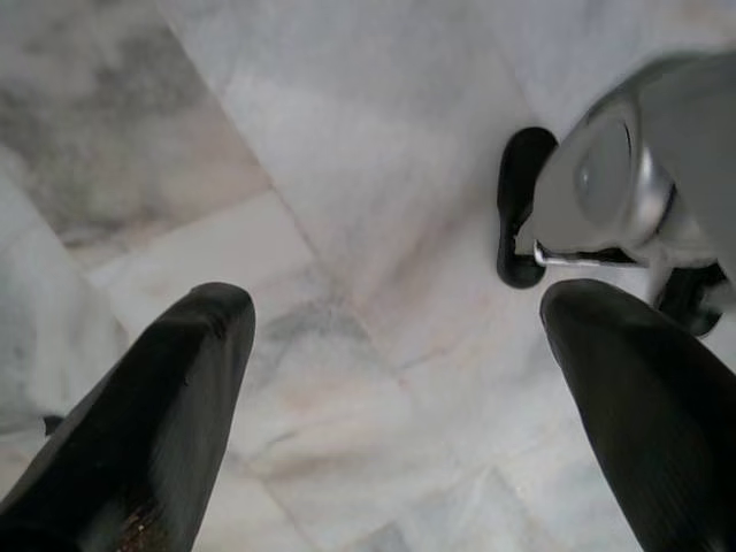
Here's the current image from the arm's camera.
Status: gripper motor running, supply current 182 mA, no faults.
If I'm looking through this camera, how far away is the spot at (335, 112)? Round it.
57 centimetres
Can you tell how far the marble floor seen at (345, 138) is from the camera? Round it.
57 centimetres
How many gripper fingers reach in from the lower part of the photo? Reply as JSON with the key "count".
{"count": 2}
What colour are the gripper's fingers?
Black
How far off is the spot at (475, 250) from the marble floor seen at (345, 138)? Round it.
21 centimetres
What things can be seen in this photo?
Two gripper fingers, a stone-tiled floor, and a rounded grey object with black parts at the right are in view.
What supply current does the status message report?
The status message reports a supply current of 182 mA.
